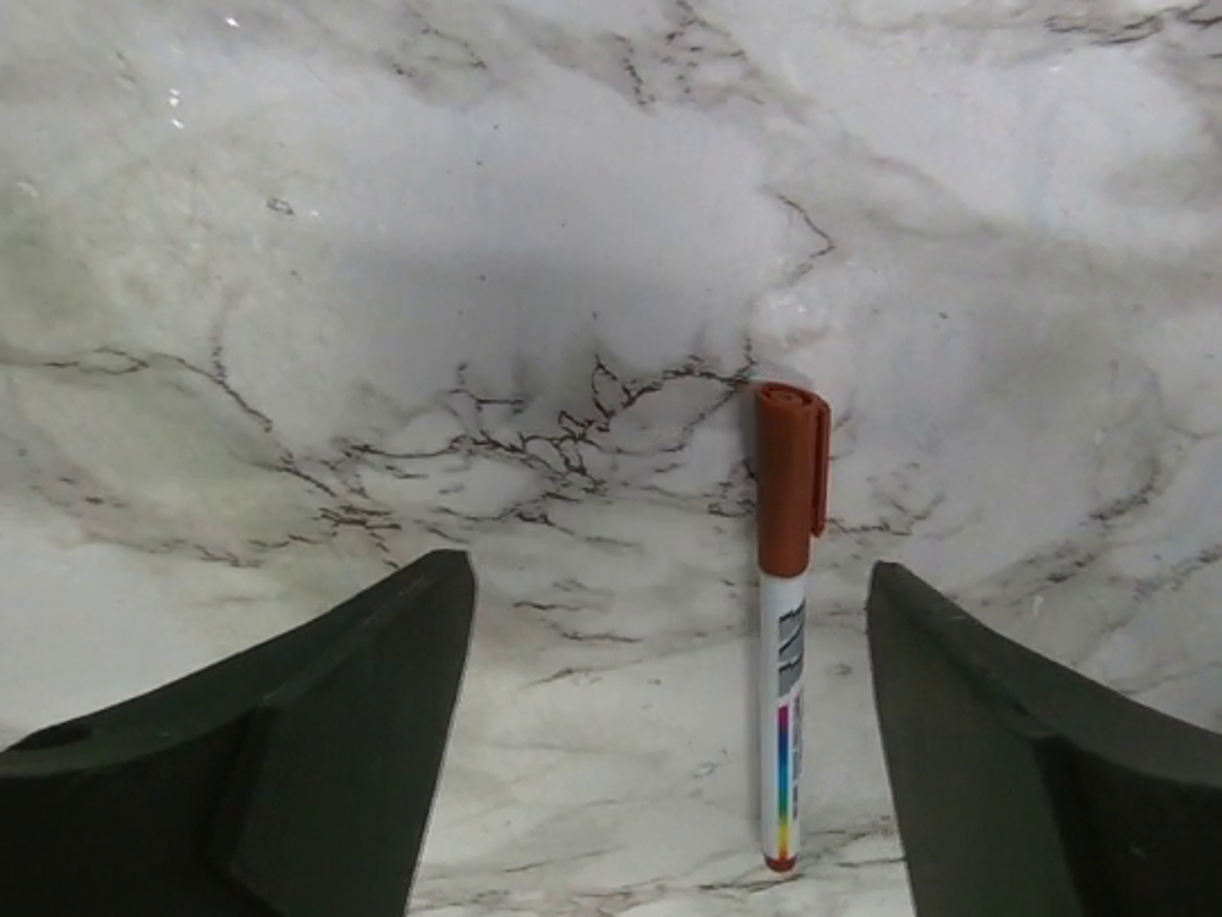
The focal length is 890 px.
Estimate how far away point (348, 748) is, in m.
0.100
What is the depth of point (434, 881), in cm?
23.0
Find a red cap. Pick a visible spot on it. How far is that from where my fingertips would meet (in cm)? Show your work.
Where the fingertips would meet: at (659, 585), depth ~ 14.9 cm
Red cap: at (793, 416), depth ~ 17.0 cm
Forward = object depth - fingertip depth = 17.0 - 14.9 = 2.1 cm
Right of the fingertips ~ 2.5 cm
Down from the fingertips ~ -3.0 cm
Distance = sqrt(forward**2 + right**2 + down**2) = sqrt(2.1**2 + 2.5**2 + (-3.0)**2) = 4.4 cm
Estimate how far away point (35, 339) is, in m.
0.146
